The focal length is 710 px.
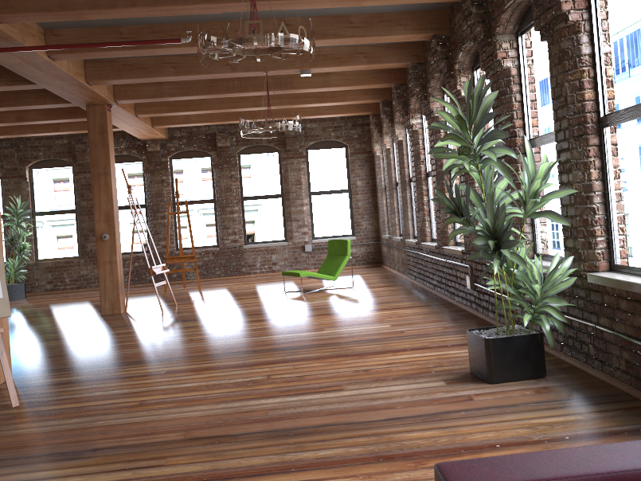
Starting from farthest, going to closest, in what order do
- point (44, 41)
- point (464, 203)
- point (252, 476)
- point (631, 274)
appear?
point (44, 41), point (464, 203), point (631, 274), point (252, 476)

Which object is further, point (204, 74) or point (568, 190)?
point (204, 74)

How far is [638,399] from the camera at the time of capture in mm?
4112

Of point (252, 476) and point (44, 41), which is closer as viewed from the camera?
point (252, 476)

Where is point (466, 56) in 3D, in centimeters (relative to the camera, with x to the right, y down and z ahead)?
(156, -197, 738)

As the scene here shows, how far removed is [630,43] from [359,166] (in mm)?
11280

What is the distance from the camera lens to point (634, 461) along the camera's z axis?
163 centimetres

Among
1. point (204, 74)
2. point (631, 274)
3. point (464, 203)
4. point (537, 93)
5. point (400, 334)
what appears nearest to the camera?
point (631, 274)

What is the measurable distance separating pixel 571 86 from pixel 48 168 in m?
13.0

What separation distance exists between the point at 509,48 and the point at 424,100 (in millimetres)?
3103

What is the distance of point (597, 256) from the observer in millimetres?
4709

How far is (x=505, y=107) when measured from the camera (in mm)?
6208

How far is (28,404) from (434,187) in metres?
5.79

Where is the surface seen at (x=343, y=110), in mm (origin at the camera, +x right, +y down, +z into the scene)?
(445, -2512, 13488)

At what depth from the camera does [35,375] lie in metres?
6.42

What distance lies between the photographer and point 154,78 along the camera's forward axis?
29.6 ft

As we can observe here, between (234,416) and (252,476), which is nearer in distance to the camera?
(252,476)

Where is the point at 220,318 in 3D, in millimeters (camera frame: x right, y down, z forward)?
(-1270, 989, 9165)

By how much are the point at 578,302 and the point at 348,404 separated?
5.85 ft

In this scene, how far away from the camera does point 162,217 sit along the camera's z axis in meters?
15.3

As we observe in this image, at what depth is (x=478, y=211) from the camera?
15.6 feet

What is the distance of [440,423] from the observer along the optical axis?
4003 mm

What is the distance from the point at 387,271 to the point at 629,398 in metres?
9.76
